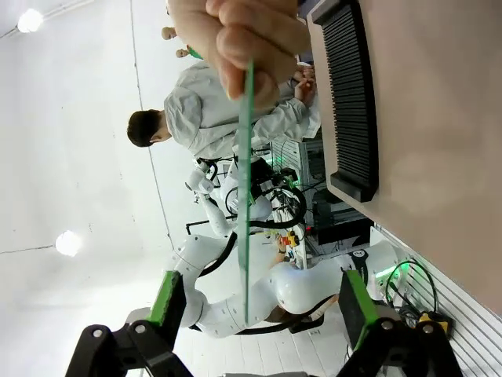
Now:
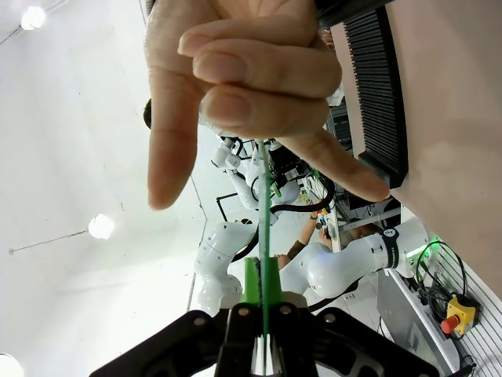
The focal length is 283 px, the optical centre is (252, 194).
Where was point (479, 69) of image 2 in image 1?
[445, 78]
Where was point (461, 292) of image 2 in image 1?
[432, 310]
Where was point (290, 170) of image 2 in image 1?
[265, 181]
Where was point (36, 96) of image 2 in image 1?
[20, 103]
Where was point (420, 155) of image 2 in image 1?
[390, 168]
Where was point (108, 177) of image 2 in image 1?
[80, 196]
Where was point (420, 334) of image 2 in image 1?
hidden
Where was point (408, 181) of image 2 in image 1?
[378, 195]
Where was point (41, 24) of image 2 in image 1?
[37, 29]
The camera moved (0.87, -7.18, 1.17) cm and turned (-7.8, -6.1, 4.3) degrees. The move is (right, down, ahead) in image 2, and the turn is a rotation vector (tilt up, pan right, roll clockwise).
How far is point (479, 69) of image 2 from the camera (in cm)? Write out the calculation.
Same point in image 1: (445, 78)
Lens distortion: too large to triangulate
Depth ≈ 25.3 cm
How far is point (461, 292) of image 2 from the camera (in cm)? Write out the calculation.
Same point in image 1: (432, 310)
Lens distortion: too large to triangulate
Depth ≈ 58.4 cm
